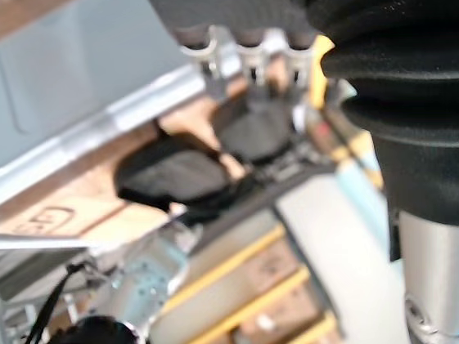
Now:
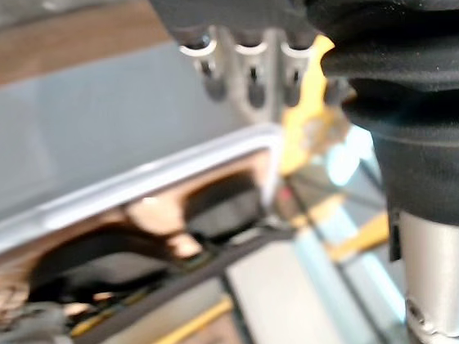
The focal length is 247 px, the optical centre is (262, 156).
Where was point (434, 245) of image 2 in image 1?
on the gripper
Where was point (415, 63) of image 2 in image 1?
on the gripper
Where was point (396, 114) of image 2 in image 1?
on the gripper
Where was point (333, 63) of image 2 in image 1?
on the gripper
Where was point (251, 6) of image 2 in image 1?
on the gripper
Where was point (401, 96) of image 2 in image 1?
on the gripper
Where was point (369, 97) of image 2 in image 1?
on the gripper
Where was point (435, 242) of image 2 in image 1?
on the gripper
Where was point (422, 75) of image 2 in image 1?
on the gripper
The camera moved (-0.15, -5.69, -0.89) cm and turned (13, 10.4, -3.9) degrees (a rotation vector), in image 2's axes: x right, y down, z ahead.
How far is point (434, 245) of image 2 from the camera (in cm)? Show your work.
Match in image 1: it moves with the camera, so can't triangulate
Estimated depth ≈ 7.8 cm
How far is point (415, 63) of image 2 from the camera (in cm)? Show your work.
Match in image 1: it moves with the camera, so can't triangulate
Estimated depth ≈ 5.1 cm
